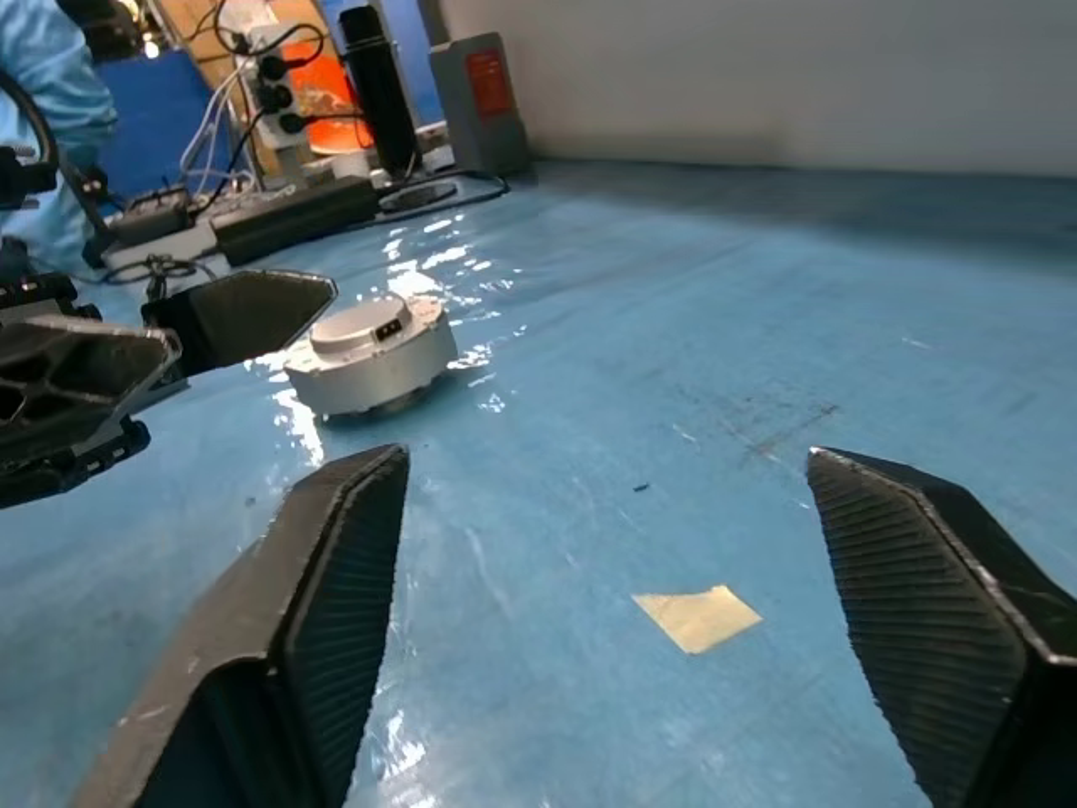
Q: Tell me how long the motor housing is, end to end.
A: roughly 8.6 centimetres
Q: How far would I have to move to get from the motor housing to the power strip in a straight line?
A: roughly 72.2 centimetres
